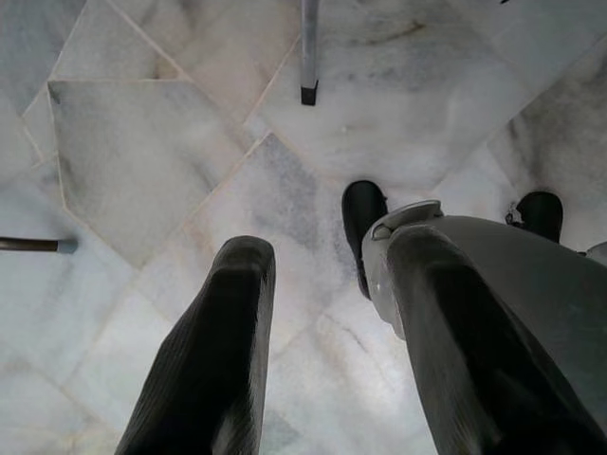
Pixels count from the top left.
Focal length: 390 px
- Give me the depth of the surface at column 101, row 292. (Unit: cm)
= 68.4
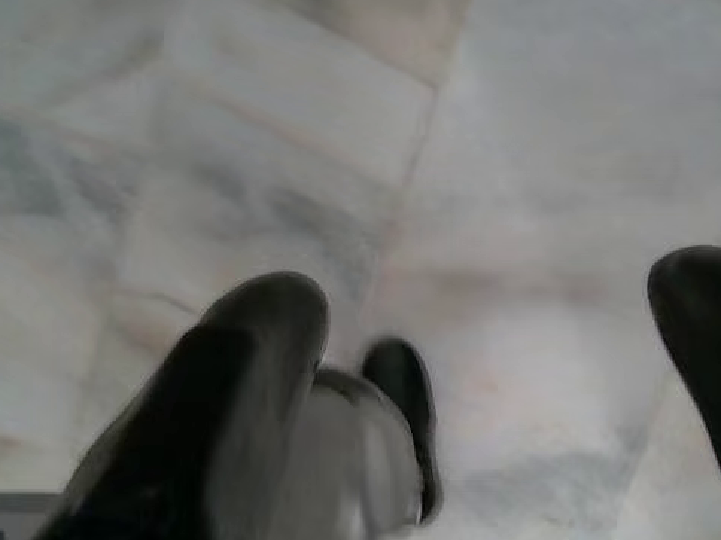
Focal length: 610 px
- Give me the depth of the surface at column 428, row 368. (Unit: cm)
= 63.2
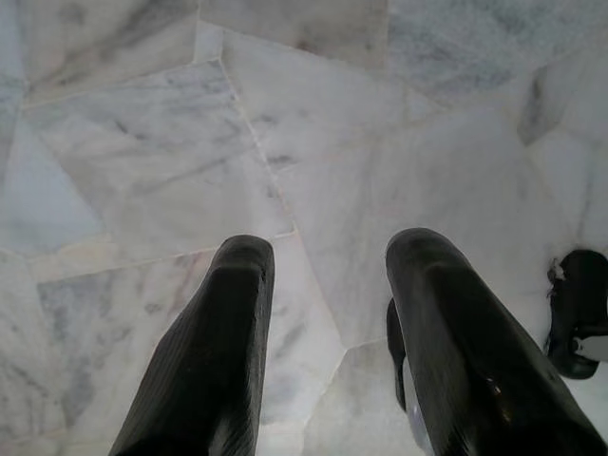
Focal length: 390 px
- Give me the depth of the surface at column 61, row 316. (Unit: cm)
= 70.1
